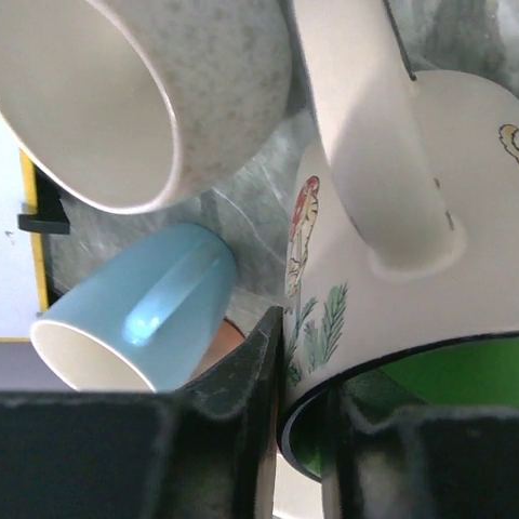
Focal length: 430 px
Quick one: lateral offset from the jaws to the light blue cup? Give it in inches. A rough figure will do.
3 to the left
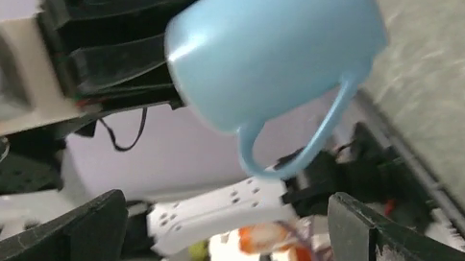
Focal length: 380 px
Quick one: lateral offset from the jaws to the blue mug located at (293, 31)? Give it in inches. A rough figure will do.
1 to the right
